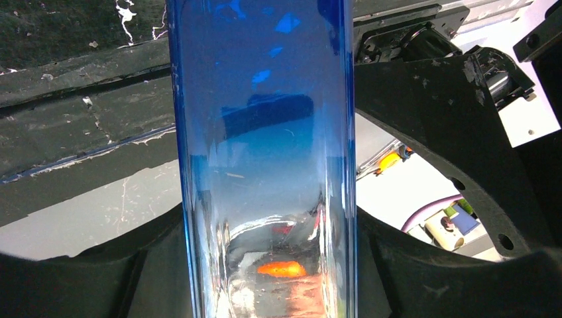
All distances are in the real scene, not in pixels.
How far from pixel <334, 18> is pixel <365, 134>? Use a full sentence.
Taking depth into account, pixel <365, 134> and pixel <334, 18> are 0.544m apart.

So how far away from us is pixel <323, 21> in this picture? Use a full sentence.
Pixel <323, 21> has a depth from the camera of 0.086m.

Compute the norm of the vector from pixel <311, 255> to pixel <316, 211>. Use a full sentence.
Taking depth into account, pixel <311, 255> and pixel <316, 211> are 0.015m apart.

Give the 3D distance separating pixel <388, 43> and pixel <323, 21>. Use a full sentence.
Pixel <388, 43> and pixel <323, 21> sit about 0.333m from each other.

